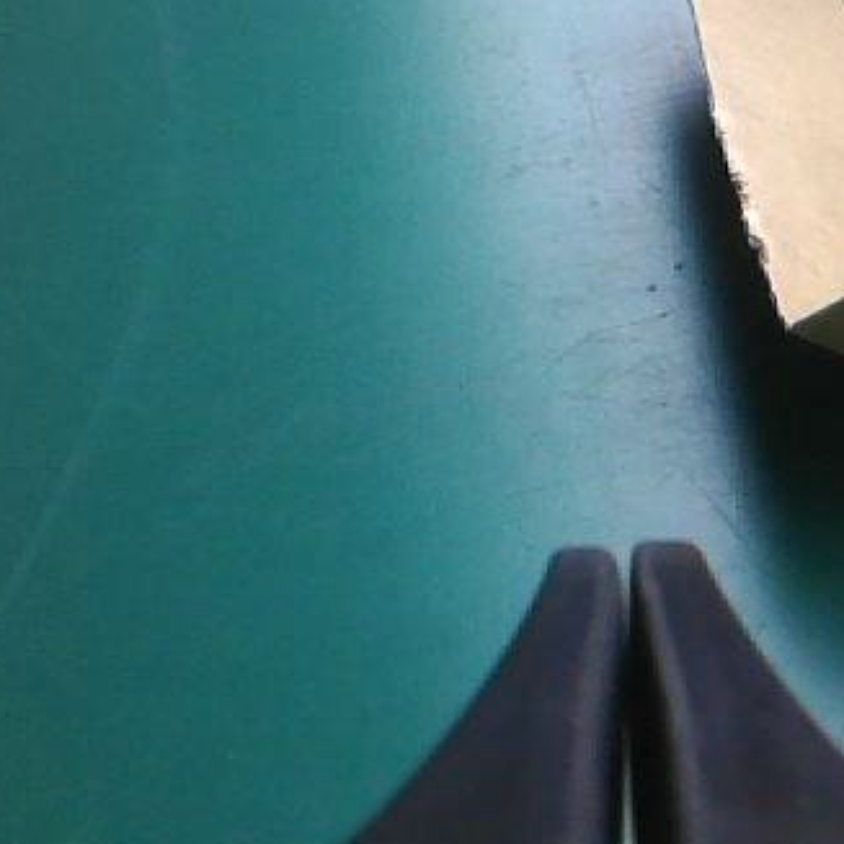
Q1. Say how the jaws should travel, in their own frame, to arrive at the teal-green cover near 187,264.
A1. 13.8 centimeters to the left, 6.4 centimeters down, 29.3 centimeters forward

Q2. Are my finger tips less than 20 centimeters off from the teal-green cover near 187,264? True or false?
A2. false

